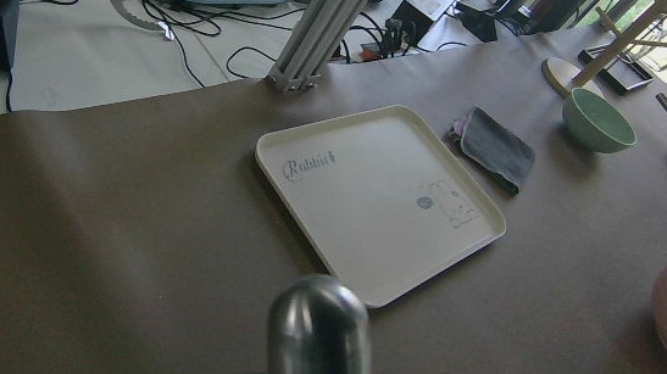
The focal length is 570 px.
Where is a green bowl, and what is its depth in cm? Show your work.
Pixel: (595, 123)
Edge pixels: (567, 96), (621, 150)
Apparent size = √((621 - 567)² + (150 - 96)²) = 76 px
Physical size ≈ 11.7 cm
Distance from the camera = focal length × physical size / apparent size = 570 × 11.7 / 76 = 87.8 cm
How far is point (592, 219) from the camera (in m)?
0.821
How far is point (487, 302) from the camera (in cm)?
62.9
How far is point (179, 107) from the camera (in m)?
0.600
